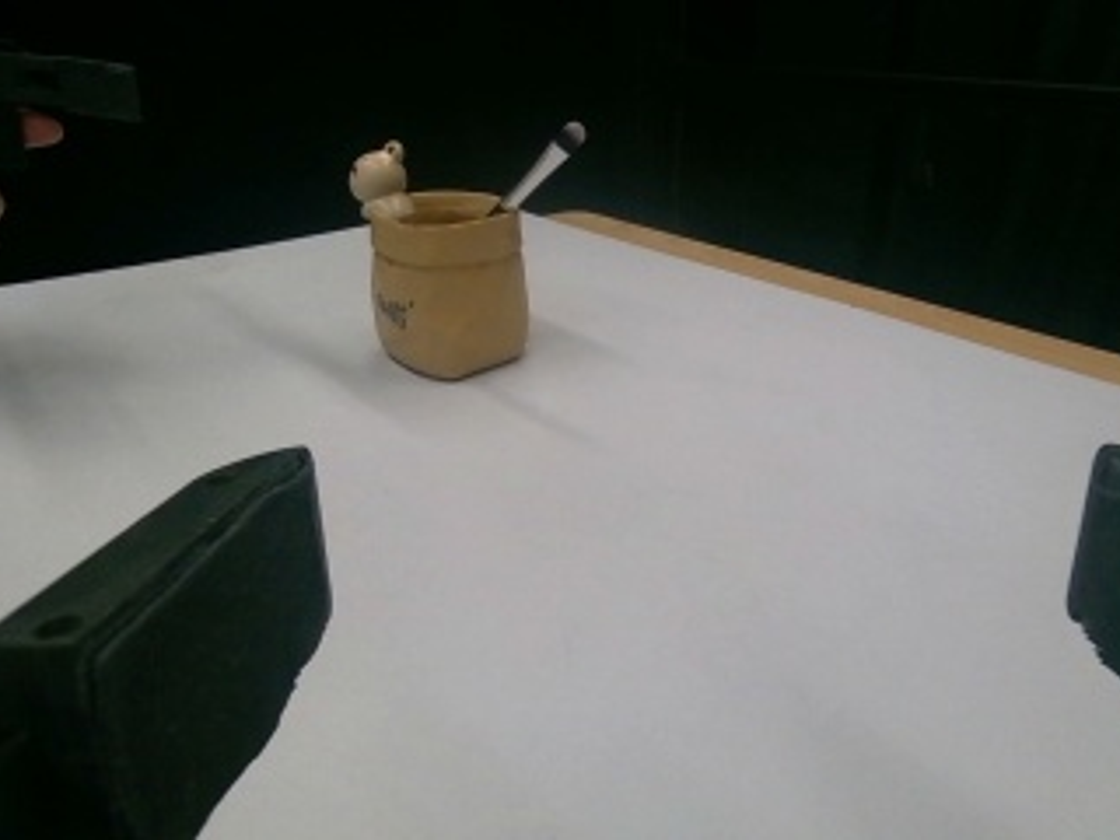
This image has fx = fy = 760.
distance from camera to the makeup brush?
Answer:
About 350 mm.
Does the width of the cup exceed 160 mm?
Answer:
no
